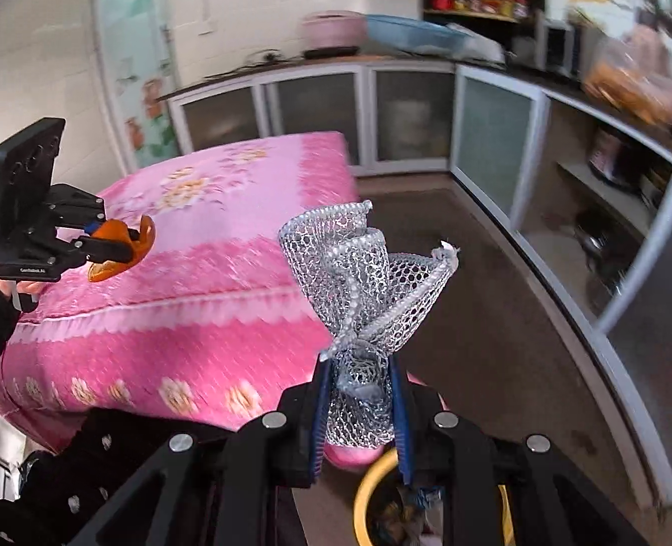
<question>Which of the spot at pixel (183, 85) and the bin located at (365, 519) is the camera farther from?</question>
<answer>the spot at pixel (183, 85)</answer>
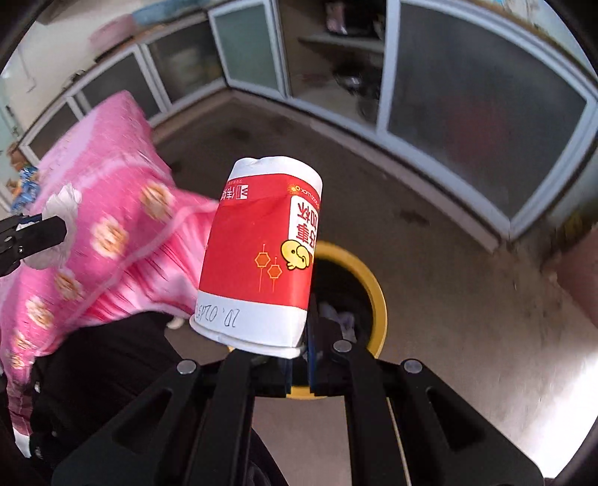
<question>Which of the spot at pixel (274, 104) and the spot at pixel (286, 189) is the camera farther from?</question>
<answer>the spot at pixel (274, 104)</answer>
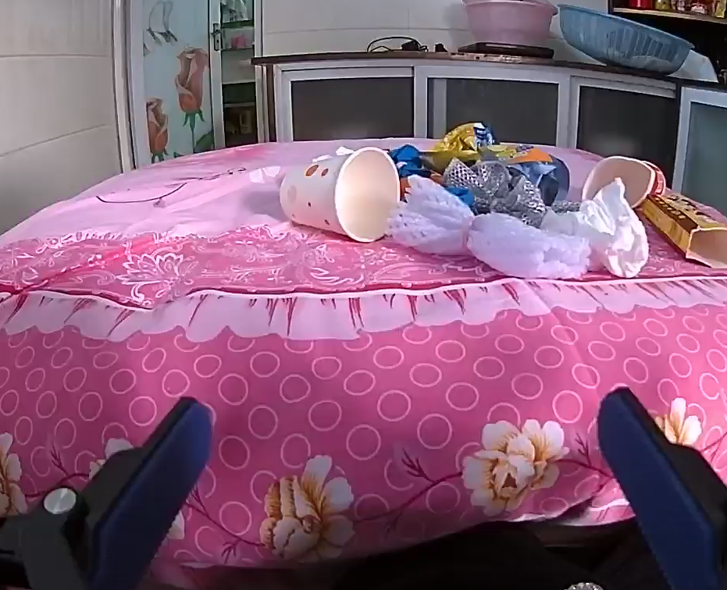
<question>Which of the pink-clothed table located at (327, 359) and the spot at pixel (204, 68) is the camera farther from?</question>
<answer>the spot at pixel (204, 68)</answer>
